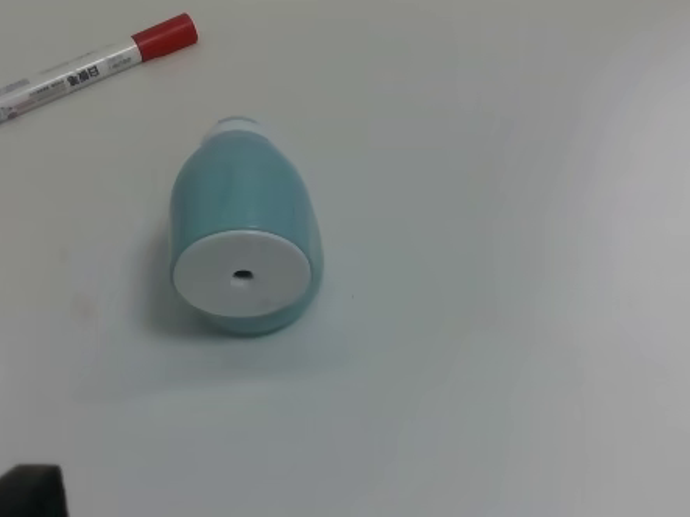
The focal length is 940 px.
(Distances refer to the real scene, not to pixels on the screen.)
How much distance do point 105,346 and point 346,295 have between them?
12.0 cm

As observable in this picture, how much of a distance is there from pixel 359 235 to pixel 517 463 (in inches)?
5.93

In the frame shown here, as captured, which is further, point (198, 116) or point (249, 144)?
point (198, 116)

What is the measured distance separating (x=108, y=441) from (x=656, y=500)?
24.0 centimetres

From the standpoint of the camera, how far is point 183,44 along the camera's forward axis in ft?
1.971

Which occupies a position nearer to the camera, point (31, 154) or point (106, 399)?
point (106, 399)

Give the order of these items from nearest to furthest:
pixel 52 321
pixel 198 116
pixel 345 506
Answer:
pixel 345 506 < pixel 52 321 < pixel 198 116

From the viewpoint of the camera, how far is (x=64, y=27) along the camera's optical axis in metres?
0.623

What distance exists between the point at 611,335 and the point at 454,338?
7.4 centimetres

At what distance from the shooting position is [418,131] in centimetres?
53.9

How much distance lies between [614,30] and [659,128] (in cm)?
8.9

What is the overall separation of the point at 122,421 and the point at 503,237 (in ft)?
0.689

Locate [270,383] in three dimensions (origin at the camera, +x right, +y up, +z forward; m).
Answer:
(-0.035, -0.059, 0.438)

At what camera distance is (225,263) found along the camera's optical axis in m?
0.400

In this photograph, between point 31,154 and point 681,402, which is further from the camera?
point 31,154

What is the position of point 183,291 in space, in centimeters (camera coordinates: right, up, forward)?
(-7.1, -1.5, 41.3)

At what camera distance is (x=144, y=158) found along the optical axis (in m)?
0.541

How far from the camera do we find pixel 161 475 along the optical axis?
41.2cm

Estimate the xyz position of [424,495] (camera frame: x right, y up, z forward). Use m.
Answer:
(0.034, -0.101, 0.396)

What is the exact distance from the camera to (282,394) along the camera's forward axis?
1.423 ft

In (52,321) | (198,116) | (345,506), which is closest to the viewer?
(345,506)

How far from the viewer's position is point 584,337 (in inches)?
17.38

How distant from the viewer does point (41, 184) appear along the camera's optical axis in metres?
0.532
